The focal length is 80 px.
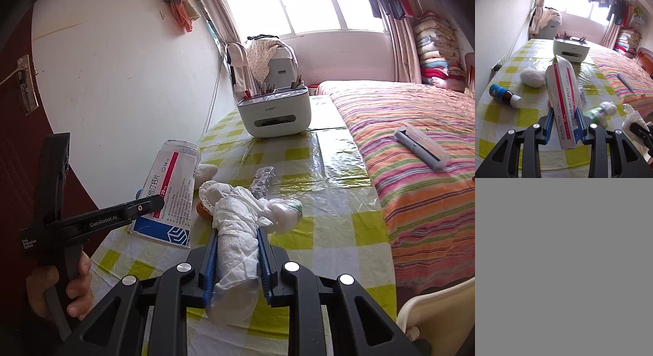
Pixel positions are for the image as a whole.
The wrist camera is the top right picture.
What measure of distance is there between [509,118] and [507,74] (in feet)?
0.675

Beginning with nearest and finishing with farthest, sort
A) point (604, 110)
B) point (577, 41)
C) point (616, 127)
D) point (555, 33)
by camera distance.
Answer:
point (604, 110)
point (616, 127)
point (577, 41)
point (555, 33)

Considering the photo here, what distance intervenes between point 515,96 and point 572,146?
0.598ft

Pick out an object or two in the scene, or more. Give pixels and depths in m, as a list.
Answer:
- white tissue ball [532,77]: 0.249 m
- white desktop bin [570,49]: 0.389 m

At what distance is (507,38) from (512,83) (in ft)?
2.232

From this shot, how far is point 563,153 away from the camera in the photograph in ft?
0.481

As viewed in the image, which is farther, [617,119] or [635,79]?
[635,79]

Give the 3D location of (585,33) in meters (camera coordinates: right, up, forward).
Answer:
(0.686, 1.769, 2.180)

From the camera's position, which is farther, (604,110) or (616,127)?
(616,127)

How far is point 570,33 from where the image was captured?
84.95 inches

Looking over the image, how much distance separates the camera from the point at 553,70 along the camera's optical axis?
130 millimetres

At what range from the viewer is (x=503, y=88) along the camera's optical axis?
0.632 feet

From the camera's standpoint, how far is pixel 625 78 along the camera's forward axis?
0.435m

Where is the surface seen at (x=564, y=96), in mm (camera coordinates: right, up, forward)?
(0, -10, 110)

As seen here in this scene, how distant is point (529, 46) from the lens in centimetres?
57.2

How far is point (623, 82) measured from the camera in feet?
1.396

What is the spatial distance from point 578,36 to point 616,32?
1306 millimetres

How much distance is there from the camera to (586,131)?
72 millimetres
